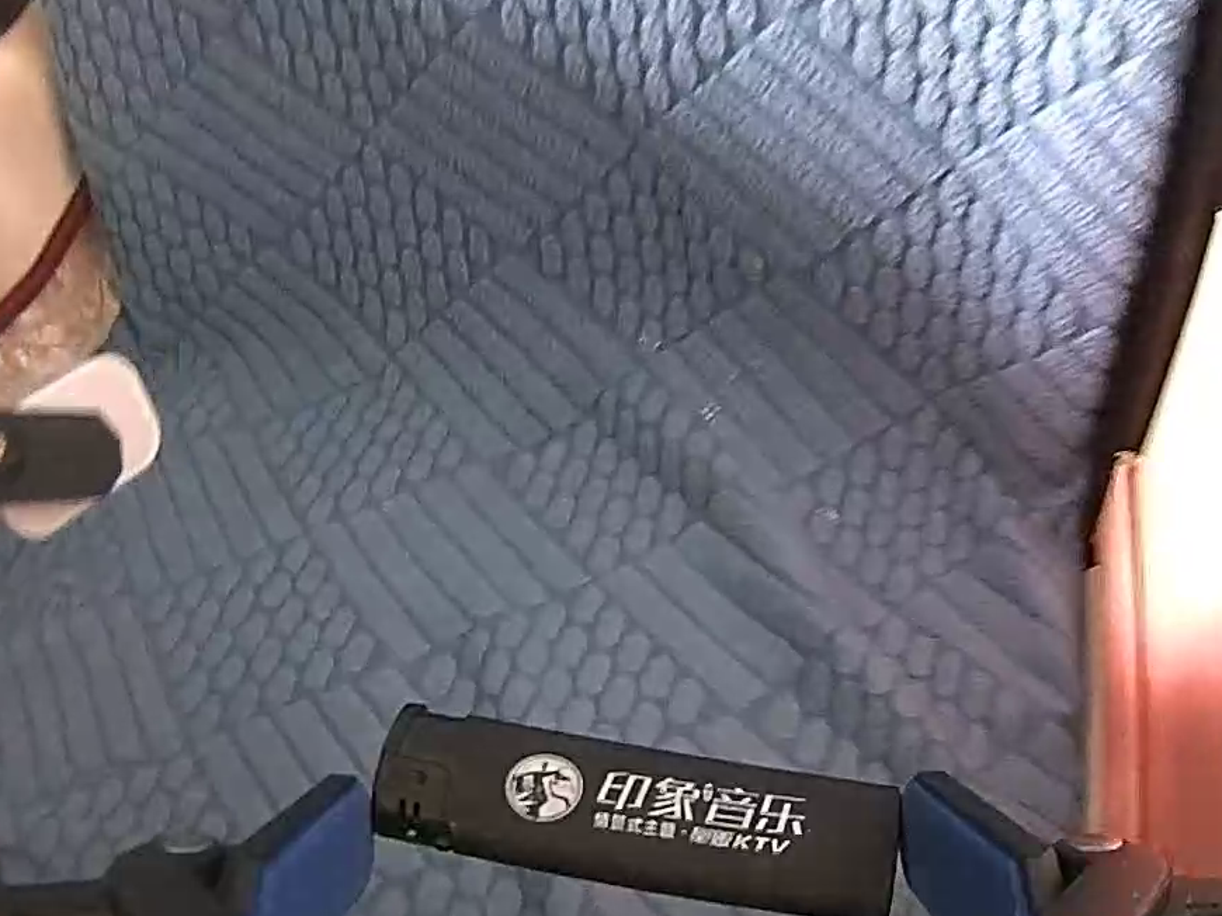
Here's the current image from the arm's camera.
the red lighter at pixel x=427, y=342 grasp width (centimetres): No red lighter in view
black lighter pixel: x=644, y=814
